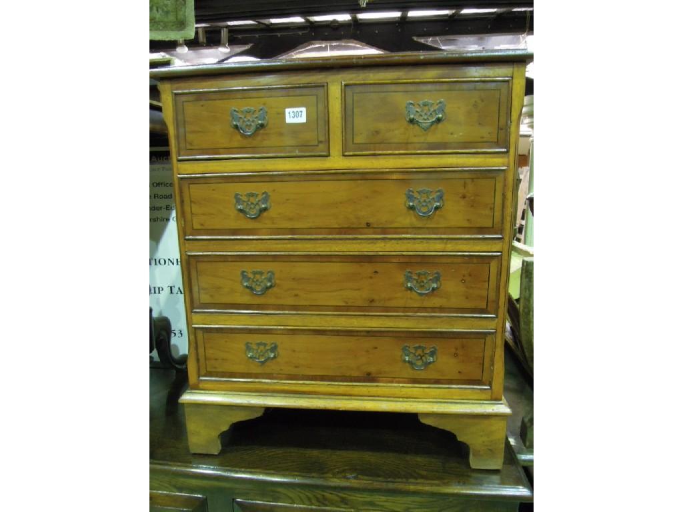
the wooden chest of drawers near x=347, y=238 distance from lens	72.0 cm
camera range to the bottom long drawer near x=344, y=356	76.0 cm
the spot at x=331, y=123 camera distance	69.6 cm
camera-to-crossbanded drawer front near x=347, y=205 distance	71.4 cm
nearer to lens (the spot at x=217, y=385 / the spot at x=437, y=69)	the spot at x=437, y=69
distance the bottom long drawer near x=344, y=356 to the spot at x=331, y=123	38.9 cm
